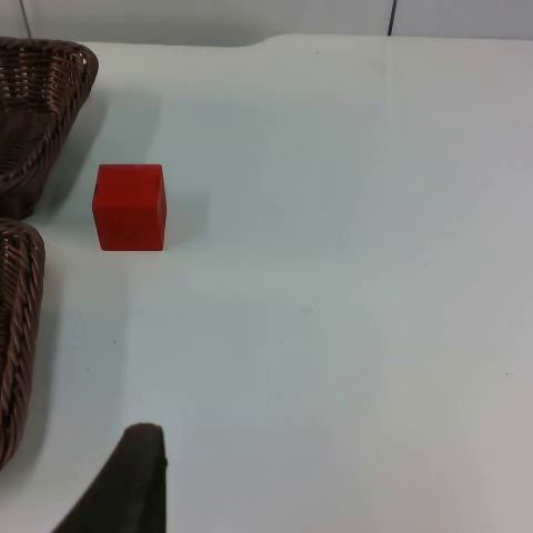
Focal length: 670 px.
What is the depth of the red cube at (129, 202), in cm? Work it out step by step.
Physical size ≈ 6.6 cm
Edge pixels: (129, 164), (129, 250)
Apparent size = 250 − 164 = 86 px
Distance = focal length × physical size ÷ apparent size = 670 × 6.6 ÷ 86 = 51.4 cm
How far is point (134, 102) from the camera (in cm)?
65.8
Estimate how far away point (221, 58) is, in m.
0.700
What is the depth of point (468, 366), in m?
0.447
